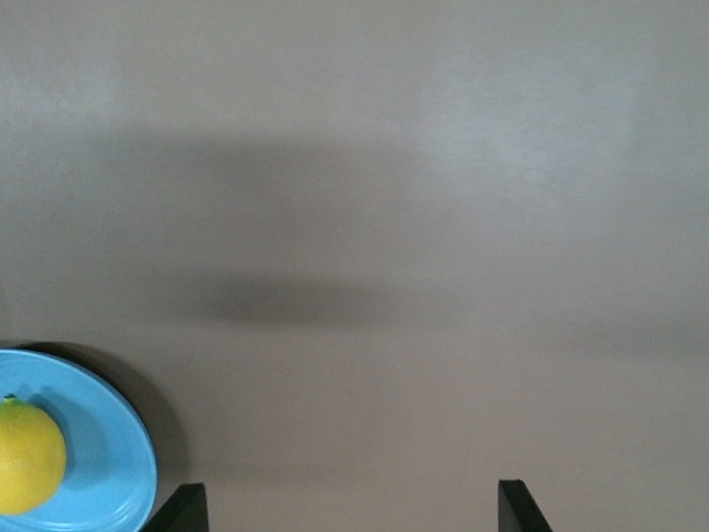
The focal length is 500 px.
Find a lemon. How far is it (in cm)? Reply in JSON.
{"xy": [18, 456], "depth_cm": 34.6}
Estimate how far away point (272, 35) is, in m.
0.314
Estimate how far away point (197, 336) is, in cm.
37.7
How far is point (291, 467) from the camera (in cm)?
41.3
